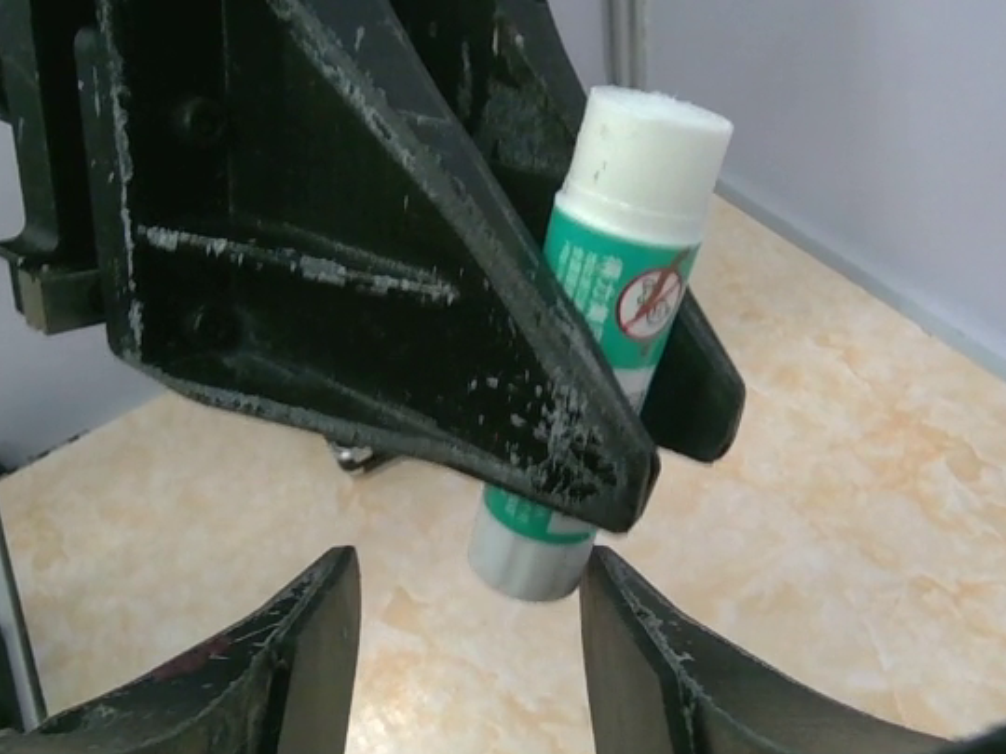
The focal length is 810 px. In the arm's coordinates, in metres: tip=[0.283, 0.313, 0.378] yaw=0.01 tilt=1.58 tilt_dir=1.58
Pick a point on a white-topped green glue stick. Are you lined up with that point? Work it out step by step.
White-topped green glue stick: at (632, 205)
Going straight down, the gripper lands at: (470, 563)
Gap right in the picture ≈ 0.030 m
Gap up in the picture ≈ 0.002 m
Picture right, in the arm's axes = (cos(yaw), sin(yaw)) = (cos(0.01), sin(0.01)) = (1.000, 0.010)
Picture up, in the arm's axes = (-sin(yaw), cos(yaw)) = (-0.010, 1.000)
Move = gap right · picture right + gap up · picture up = 0.030 · (1.000, 0.010) + 0.002 · (-0.010, 1.000) = (0.030, 0.002) m
Goal = tip + move = (0.283, 0.313) + (0.030, 0.002) = (0.313, 0.315) m
Length of the move = √(0.030² + 0.002²) = 0.030 m
Lined up (within 0.02 m)? 0.030 ≥ 0.02, so no
